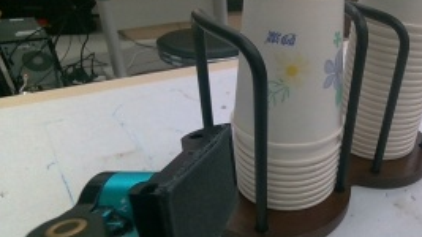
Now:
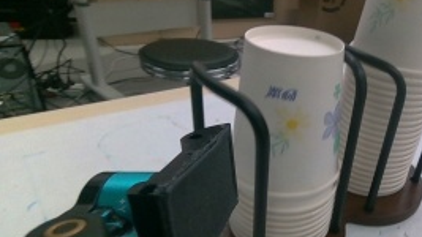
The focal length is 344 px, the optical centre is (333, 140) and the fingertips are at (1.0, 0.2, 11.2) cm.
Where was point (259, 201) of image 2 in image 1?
[260, 151]
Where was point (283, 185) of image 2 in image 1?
[284, 136]
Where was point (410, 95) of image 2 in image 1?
[414, 52]
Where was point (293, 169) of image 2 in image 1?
[294, 119]
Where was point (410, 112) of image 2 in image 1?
[415, 71]
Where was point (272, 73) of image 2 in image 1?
[271, 17]
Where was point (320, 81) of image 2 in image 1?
[319, 26]
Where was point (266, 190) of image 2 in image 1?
[266, 139]
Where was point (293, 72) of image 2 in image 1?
[292, 16]
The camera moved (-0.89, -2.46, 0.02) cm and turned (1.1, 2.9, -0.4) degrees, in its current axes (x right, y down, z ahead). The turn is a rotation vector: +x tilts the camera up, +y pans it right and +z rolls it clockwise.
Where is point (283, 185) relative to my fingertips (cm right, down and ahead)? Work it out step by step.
In image 1: (284, 136)
Lens distortion: small
Corrected for the turn = (284, 136) rotated by (-1.1, -2.9, 0.4) degrees = (266, 142)
Disparity in y = 142 - 185 = -43 px
Pixels from centre = 142 - 140 = 2 px
Depth = (focal length × move down - pixels from centre × move ahead) / disparity = (344 × (-2.46) - 2 × 0.02) / (-43) = (-846.24 - 0.04) / (-43) = -846.28 / (-43) = 19.7 cm
Right of the camera = (x - centre x) × depth / focal length = (283 - 333) × 19.7 / 344 = -2.9 cm
Down from the camera = (y - centre y) × depth / focal length = (185 - 140) × 19.7 / 344 = 2.6 cm
Offset = (right, down, depth) - fingertips = (-2.9, 2.6, 19.7) - (1.0, 0.2, 11.2) = (-3.9, 2.4, 8.5) cm
Would the fingertips close on that exact spot? no
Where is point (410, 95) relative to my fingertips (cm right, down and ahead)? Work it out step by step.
In image 1: (414, 52)
Lens distortion: small
Corrected for the turn = (414, 52) rotated by (-1.1, -2.9, 0.4) degrees = (396, 60)
Disparity in y = 60 - 95 = -35 px
Pixels from centre = 60 - 140 = -80 px
Depth = (focal length × move down - pixels from centre × move ahead) / disparity = (344 × (-2.46) - (-80) × 0.02) / (-35) = (-846.24 - (-1.6)) / (-35) = -844.64 / (-35) = 24.1 cm
Right of the camera = (x - centre x) × depth / focal length = (410 - 333) × 24.1 / 344 = 5.4 cm
Down from the camera = (y - centre y) × depth / focal length = (95 - 140) × 24.1 / 344 = -3.2 cm
Offset = (right, down, depth) - fingertips = (5.4, -3.2, 24.1) - (1.0, 0.2, 11.2) = (4.4, -3.4, 12.9) cm
Would the fingertips close on that exact spot? no
